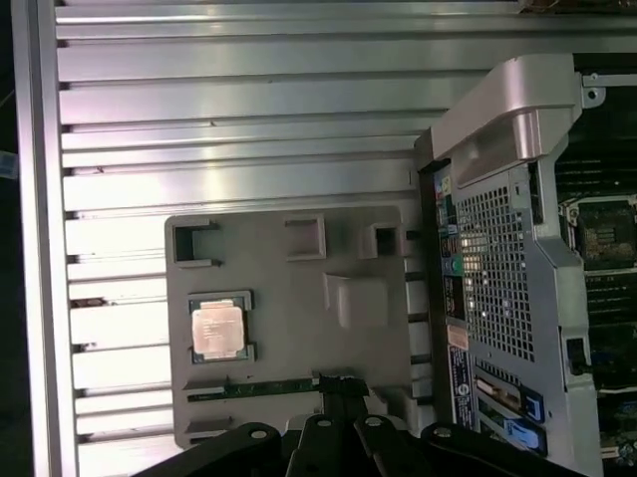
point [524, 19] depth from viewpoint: 16.0 inches.
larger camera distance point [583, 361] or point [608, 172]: Point [608, 172].
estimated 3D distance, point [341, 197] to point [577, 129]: 8.6 inches.
